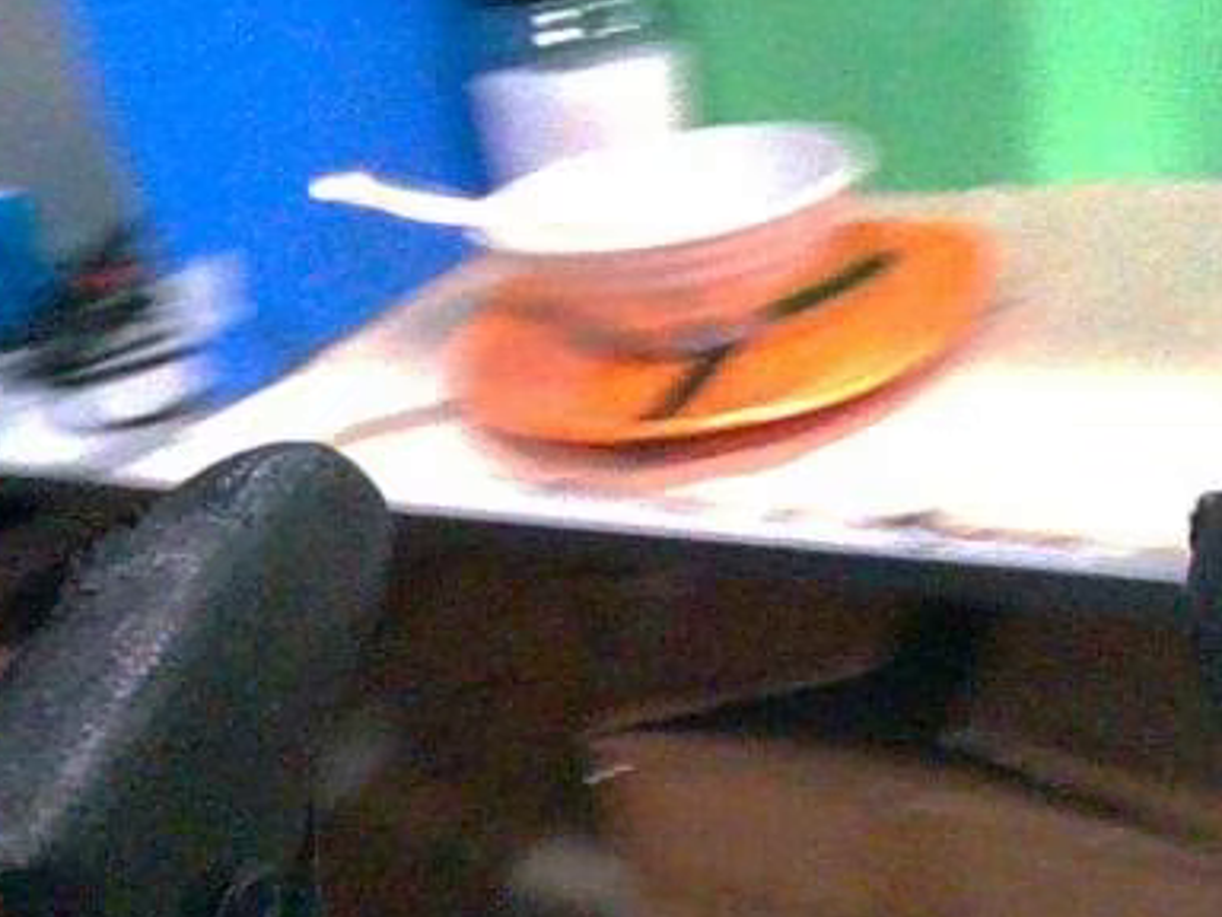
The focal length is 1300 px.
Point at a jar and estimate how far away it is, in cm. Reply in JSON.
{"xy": [577, 62], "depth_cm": 64.2}
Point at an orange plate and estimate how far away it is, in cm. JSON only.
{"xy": [733, 316], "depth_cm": 49.5}
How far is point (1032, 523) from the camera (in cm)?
37.6
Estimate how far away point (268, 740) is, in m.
0.077
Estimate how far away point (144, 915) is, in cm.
6.5
